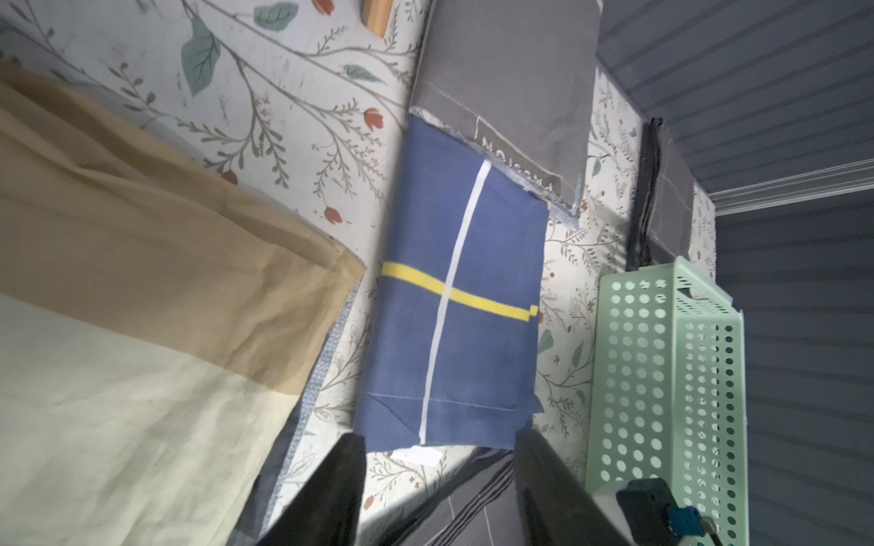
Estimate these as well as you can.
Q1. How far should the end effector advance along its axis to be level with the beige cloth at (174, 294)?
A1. It's 2.0 in.

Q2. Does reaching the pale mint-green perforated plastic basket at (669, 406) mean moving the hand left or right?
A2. I'd say right.

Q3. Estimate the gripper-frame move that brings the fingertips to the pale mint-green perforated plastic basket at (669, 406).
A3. Move 8.7 in to the right, 5.9 in down and 5.6 in forward.

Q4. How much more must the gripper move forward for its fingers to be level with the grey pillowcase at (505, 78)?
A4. 9.8 in forward.

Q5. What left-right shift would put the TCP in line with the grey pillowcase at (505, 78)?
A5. About 2.4 in to the right, I think.

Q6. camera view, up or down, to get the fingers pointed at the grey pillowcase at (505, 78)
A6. Up from the camera's view.

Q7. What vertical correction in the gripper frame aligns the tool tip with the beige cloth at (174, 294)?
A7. In the gripper's own frame, the vertical correction needed to align with the beige cloth at (174, 294) is 0.8 in up.

